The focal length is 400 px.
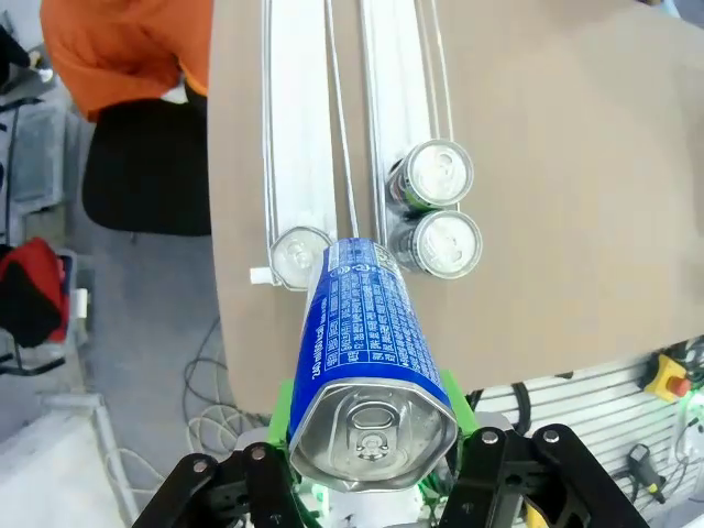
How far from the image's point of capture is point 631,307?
487 millimetres

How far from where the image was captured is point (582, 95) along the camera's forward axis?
45.3 cm

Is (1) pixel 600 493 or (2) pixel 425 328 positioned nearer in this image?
(1) pixel 600 493

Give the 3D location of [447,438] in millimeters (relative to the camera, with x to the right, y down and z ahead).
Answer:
(26, 46, 111)

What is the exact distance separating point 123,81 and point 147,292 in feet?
2.564

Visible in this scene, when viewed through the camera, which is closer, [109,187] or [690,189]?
[690,189]

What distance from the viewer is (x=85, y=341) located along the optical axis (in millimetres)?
1268

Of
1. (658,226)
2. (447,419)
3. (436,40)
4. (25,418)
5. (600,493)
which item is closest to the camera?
(600,493)

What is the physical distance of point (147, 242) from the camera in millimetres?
1294

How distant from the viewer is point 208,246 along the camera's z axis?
1316 millimetres

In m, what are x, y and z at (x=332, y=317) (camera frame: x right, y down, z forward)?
(-0.010, 0.012, 0.144)

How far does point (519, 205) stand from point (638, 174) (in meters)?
0.223

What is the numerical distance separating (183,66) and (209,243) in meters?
0.681

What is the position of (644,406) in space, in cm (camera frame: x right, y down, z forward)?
(59.8, 25.5, 66.0)

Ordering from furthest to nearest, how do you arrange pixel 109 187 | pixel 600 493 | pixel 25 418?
pixel 25 418, pixel 109 187, pixel 600 493

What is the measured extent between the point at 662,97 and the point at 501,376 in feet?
1.744

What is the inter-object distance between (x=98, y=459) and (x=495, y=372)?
1587mm

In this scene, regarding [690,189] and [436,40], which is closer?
[436,40]

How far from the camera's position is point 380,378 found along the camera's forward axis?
109mm

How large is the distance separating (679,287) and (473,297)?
37.8 centimetres

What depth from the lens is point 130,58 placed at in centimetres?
70.8

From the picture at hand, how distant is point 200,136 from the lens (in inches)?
34.56

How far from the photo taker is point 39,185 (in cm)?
108.0
